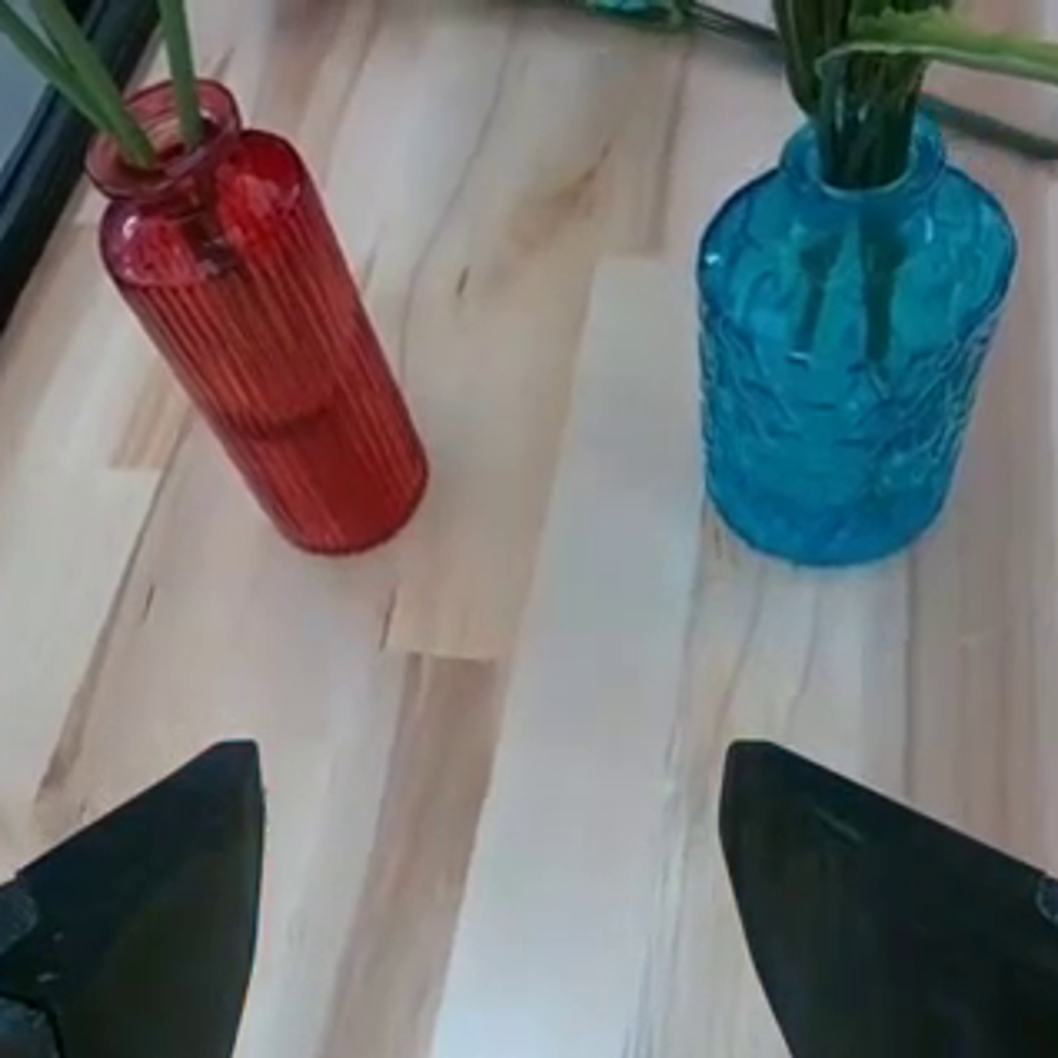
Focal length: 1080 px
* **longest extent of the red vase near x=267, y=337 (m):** 0.137
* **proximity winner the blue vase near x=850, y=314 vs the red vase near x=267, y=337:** blue vase
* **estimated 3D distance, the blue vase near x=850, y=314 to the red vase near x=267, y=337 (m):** 0.129
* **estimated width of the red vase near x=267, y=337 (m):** 0.050
